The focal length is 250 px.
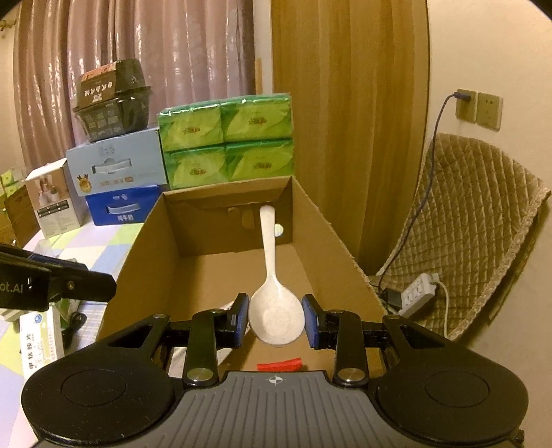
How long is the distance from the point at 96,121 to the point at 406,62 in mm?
849

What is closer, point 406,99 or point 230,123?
point 230,123

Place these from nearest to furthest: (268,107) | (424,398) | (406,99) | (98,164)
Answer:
(424,398) → (268,107) → (98,164) → (406,99)

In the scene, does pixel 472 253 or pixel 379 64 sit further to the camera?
pixel 379 64

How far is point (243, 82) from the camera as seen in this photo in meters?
1.232

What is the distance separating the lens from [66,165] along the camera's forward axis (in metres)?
0.483

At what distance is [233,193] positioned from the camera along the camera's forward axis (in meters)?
0.392

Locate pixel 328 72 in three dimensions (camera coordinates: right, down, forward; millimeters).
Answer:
(143, -447, 584)

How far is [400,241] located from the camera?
781 mm

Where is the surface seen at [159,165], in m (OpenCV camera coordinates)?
(-0.243, -0.155, 0.492)

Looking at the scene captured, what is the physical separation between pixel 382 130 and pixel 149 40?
1.373m

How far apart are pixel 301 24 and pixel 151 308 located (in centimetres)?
71.7

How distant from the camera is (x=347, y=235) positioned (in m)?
0.884

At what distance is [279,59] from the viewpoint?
0.557 metres

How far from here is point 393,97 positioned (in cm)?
63.1

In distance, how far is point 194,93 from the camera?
1.259 meters

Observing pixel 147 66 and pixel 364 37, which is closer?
pixel 364 37

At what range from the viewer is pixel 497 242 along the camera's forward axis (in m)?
0.402

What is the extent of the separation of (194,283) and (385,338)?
0.351 m

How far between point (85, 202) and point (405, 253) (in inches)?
39.37

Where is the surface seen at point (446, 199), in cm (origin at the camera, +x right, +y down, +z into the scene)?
(46.2, -10.7, 58.1)

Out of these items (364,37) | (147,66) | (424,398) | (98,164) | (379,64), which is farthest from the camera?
(147,66)

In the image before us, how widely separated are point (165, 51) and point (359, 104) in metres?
1.200
